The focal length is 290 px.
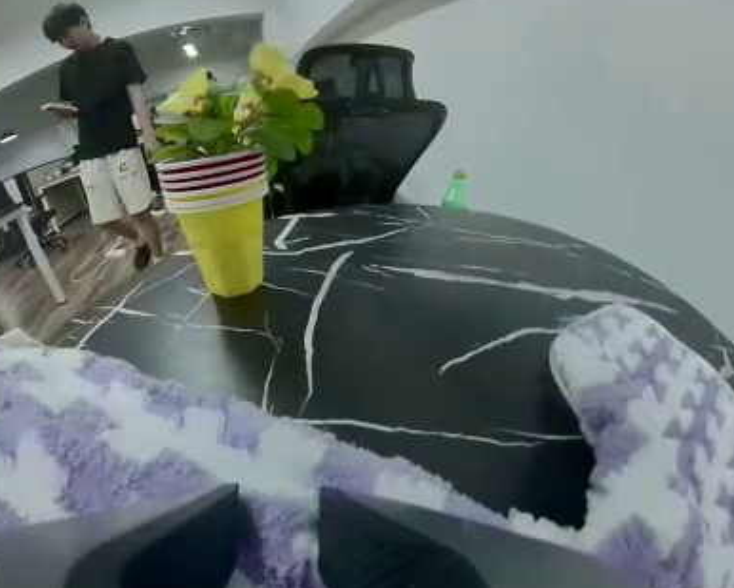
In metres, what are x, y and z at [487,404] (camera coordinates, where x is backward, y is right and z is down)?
(-0.149, 0.067, 0.057)

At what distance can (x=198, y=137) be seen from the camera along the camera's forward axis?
0.425 ft

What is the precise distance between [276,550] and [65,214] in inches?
189.94

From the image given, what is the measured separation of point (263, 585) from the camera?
0.217 ft

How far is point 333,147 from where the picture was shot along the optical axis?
0.808 metres

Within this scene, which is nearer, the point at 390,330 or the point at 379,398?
the point at 379,398

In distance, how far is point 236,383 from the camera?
14.0cm

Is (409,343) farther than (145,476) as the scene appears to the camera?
Yes

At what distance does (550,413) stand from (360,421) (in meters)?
0.109

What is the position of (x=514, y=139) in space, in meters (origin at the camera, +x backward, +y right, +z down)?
(-0.882, 0.479, -0.487)

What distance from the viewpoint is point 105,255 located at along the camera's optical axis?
1878mm

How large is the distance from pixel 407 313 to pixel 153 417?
17.3 cm

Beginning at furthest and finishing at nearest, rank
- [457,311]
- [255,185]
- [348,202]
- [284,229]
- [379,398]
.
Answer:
[348,202], [284,229], [457,311], [255,185], [379,398]

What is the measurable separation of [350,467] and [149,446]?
0.273 ft

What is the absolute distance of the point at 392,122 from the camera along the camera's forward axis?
773 millimetres

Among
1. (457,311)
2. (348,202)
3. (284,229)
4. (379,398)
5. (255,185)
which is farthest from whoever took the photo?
(348,202)

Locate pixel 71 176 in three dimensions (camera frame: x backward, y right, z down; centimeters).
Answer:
(-238.4, -356.2, -175.6)

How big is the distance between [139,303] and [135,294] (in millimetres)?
20

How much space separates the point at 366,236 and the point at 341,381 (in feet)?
0.680

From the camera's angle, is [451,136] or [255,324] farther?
[451,136]

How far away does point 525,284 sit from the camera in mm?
270

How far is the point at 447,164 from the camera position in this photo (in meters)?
1.212

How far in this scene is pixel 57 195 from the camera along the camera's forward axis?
2383mm
